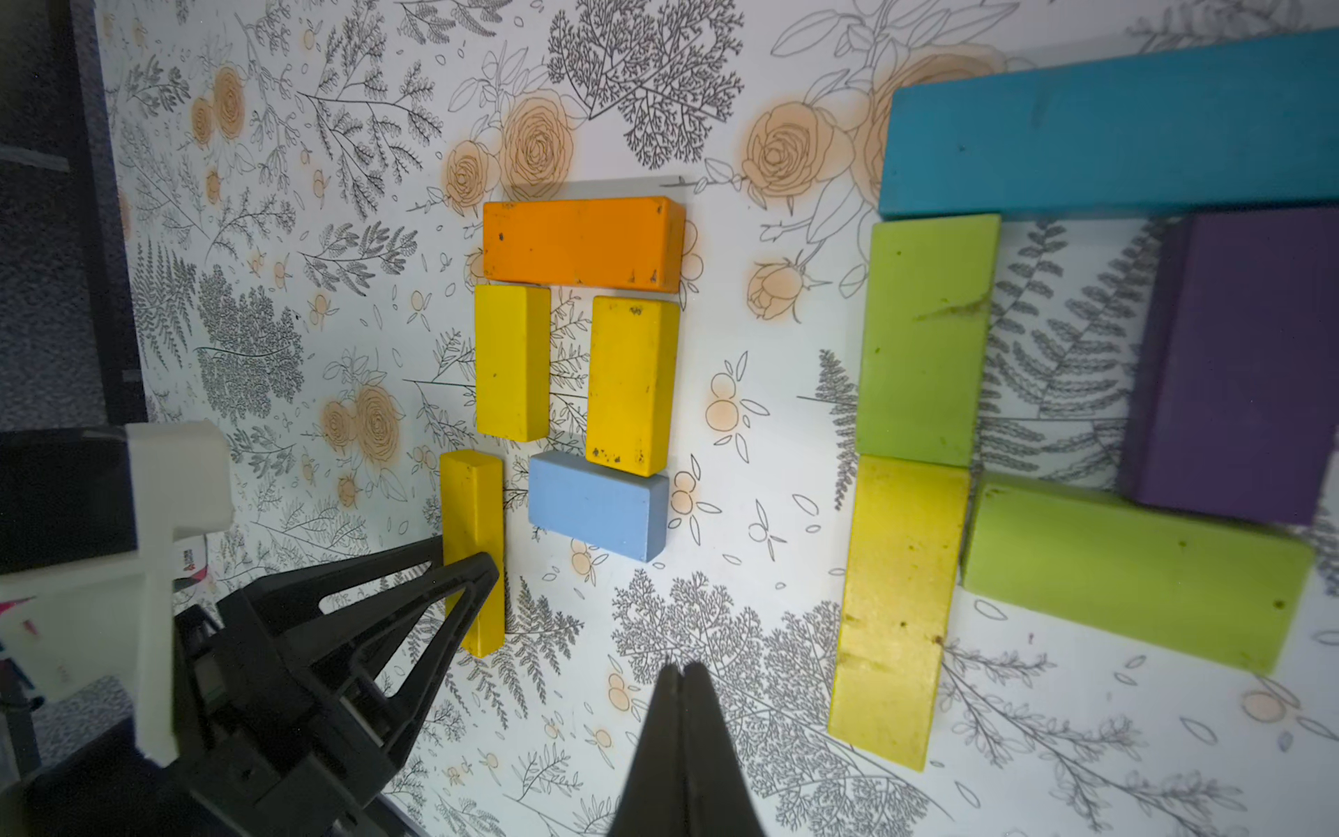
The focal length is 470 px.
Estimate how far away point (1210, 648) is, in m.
0.108
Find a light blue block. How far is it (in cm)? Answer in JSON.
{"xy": [1188, 129], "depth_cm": 9.9}
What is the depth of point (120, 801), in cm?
13.4
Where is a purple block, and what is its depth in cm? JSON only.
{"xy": [1229, 315], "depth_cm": 9.9}
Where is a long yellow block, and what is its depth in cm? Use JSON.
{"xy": [909, 495], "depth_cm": 13.3}
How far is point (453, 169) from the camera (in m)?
0.215
